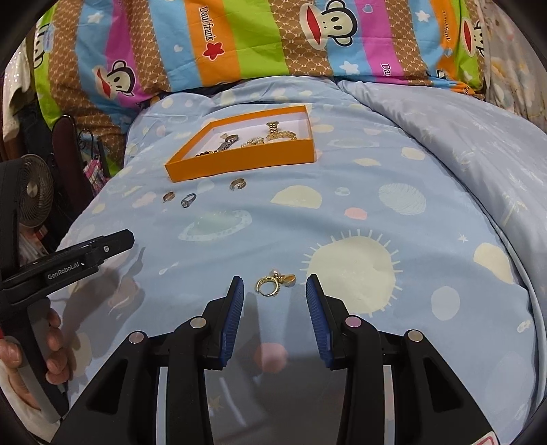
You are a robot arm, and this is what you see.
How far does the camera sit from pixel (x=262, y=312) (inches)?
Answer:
That's 5in.
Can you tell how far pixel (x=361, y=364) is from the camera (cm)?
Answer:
5cm, roughly.
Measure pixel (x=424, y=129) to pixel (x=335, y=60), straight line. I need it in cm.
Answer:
Just about 50cm.
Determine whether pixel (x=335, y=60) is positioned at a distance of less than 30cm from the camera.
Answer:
no
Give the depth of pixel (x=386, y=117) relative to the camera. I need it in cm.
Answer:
About 33cm.
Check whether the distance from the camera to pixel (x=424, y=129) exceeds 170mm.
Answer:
yes
